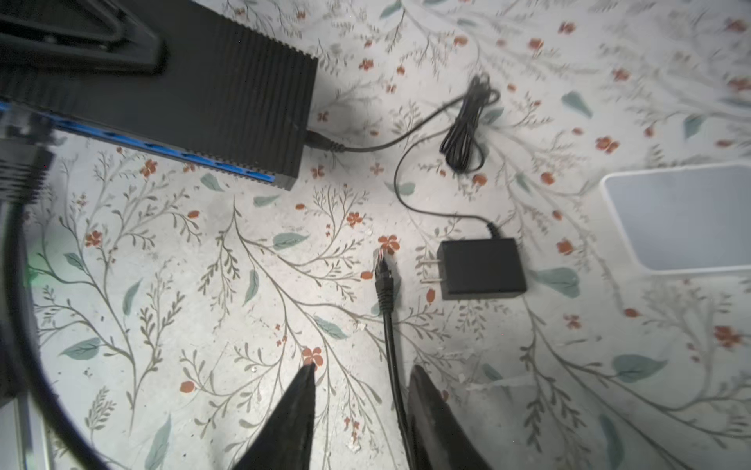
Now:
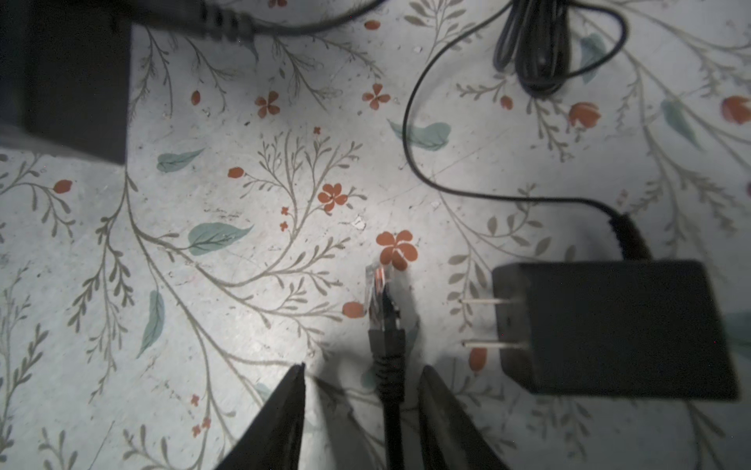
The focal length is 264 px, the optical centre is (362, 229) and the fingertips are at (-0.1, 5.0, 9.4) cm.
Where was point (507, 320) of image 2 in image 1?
[441, 270]
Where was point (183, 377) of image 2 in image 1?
[270, 315]
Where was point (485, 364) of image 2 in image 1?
[434, 298]
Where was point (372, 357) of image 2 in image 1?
[377, 295]
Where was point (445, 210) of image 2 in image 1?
[413, 225]
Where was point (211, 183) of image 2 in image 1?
[285, 212]
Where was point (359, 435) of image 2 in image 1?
[370, 338]
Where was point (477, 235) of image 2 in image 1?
[429, 236]
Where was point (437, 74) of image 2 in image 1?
[409, 159]
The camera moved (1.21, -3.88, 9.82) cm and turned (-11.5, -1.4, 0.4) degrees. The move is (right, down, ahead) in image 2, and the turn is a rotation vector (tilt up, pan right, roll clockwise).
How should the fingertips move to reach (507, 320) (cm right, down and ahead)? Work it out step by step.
In image 1: (441, 270)
Lens distortion: small
Without the rotation = (441, 270) rotated by (11.5, 1.4, -0.4) degrees = (447, 216)
Disparity in y = 216 - 320 = -104 px
Pixels from centre = 216 - 229 = -13 px
Depth = (focal length * move down - pixels from centre * move ahead) / disparity = (264 * (-3.88) - (-13) * 9.82) / (-104) = (-1024.32 - (-127.66)) / (-104) = -896.66 / (-104) = 8.6 cm
Right of the camera: about 4.8 cm
Down from the camera: about 2.8 cm
Offset = (right, down, depth) - fingertips = (4.8, 2.8, 8.6) - (-0.1, 5.0, 9.4) = (4.9, -2.2, -0.8) cm
Is that point where the fingertips would close? no
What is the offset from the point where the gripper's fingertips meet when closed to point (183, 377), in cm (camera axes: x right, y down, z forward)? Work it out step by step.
In image 1: (270, 315)
Lens distortion: small
Without the rotation = (270, 315) rotated by (11.5, 1.4, -0.4) degrees = (281, 259)
Disparity in y = 259 - 377 = -118 px
Pixels from centre = 259 - 229 = 30 px
Depth = (focal length * move down - pixels from centre * move ahead) / disparity = (264 * (-3.88) - 30 * 9.82) / (-118) = (-1024.32 - 294.6) / (-118) = -1318.92 / (-118) = 11.2 cm
Right of the camera: about -7.6 cm
Down from the camera: about 5.9 cm
Offset = (right, down, depth) - fingertips = (-7.6, 5.9, 11.2) - (-0.1, 5.0, 9.4) = (-7.5, 0.9, 1.8) cm
Is that point where the fingertips would close? no
